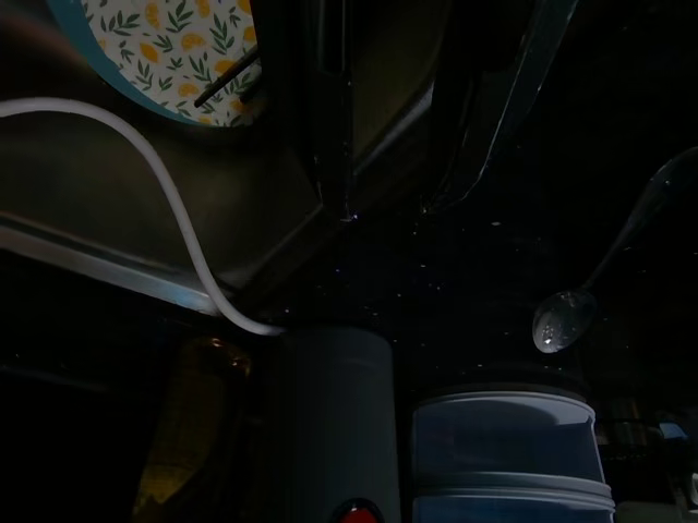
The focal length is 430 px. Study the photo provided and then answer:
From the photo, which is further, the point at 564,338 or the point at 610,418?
the point at 610,418

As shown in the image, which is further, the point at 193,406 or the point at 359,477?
the point at 193,406

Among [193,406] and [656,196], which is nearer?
[656,196]

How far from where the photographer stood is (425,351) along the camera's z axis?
1.435 ft

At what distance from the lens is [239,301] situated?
1.352ft

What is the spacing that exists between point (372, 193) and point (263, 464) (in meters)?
0.237

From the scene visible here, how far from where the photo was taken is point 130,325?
1.406 feet

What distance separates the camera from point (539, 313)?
13.84 inches

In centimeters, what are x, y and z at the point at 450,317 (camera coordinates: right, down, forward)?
(8.7, 4.2, 37.5)

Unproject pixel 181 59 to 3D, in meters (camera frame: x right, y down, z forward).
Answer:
(-0.157, -0.196, 0.397)

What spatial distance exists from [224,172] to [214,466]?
0.293 m

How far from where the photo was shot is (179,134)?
17.36 inches

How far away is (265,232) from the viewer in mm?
384

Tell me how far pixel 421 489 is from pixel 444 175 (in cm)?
47.7

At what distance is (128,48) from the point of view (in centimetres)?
38.6

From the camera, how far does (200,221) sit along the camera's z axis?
0.408 metres

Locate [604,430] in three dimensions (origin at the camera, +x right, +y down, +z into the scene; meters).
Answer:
(0.354, 0.225, 0.595)

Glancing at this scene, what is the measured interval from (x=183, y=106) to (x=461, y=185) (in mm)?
423

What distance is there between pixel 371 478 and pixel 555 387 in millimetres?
262

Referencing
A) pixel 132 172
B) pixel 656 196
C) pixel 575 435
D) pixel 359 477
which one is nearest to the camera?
pixel 656 196

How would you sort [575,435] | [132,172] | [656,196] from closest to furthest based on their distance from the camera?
1. [656,196]
2. [132,172]
3. [575,435]

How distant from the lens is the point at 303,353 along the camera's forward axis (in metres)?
0.381
